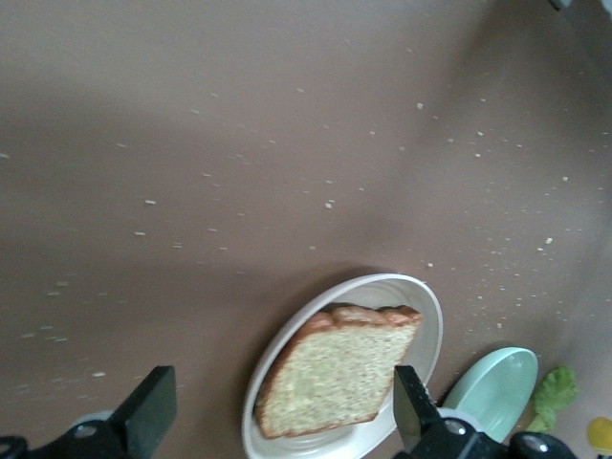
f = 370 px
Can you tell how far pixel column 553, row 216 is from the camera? 44.7 centimetres
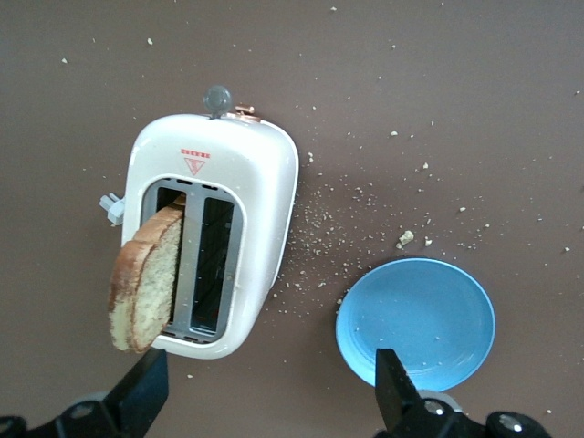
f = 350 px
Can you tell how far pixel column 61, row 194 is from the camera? 47.4 centimetres
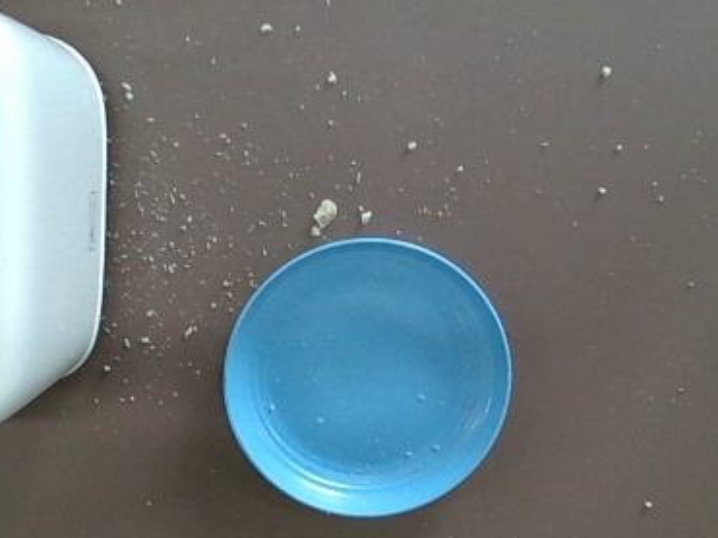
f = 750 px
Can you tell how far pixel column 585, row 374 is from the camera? 54.7 centimetres
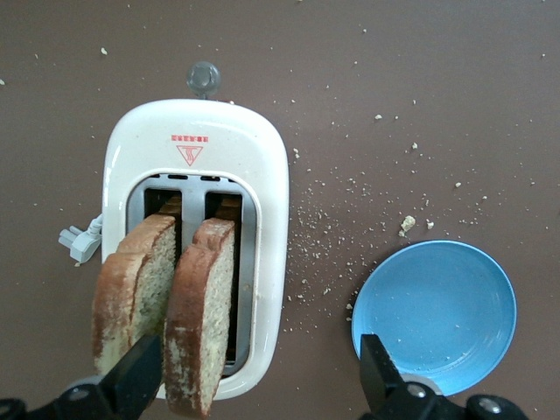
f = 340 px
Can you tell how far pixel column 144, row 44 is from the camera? 35.8 centimetres
